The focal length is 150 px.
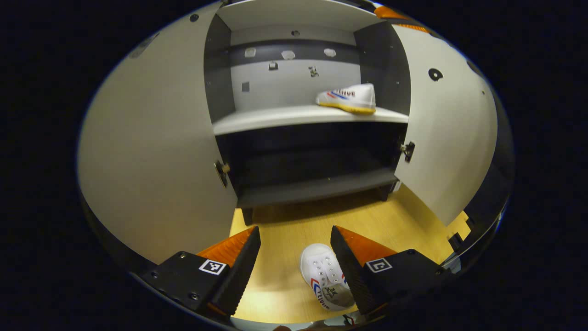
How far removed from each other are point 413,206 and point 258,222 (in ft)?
1.69

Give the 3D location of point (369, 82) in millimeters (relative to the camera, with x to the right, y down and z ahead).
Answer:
(252, -327, 368)

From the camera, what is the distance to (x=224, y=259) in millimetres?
74

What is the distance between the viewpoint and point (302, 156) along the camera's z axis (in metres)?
0.49

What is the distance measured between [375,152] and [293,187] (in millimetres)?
333

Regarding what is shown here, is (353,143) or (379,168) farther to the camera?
(353,143)

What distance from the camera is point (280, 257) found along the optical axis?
28.9 centimetres

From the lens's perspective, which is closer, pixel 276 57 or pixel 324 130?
pixel 276 57

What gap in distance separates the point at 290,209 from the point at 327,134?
1.140ft

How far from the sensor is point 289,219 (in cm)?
39.3

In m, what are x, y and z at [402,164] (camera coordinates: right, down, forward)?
(0.291, -0.009, 0.317)

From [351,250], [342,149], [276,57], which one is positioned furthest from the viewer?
[342,149]

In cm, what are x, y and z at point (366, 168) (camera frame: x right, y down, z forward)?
(21.4, 0.1, 40.0)

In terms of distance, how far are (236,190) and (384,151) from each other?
0.46 meters

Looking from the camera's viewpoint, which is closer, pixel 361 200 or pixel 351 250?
pixel 351 250

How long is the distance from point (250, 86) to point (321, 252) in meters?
0.55

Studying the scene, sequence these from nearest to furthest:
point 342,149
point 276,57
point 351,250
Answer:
point 351,250
point 276,57
point 342,149

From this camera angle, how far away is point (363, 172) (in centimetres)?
38.0

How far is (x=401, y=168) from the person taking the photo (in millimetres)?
323

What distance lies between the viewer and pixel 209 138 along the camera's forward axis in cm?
22.0

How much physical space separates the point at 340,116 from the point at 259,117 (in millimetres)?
159

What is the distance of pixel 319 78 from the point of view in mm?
391

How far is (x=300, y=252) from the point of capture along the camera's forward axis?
29.8cm
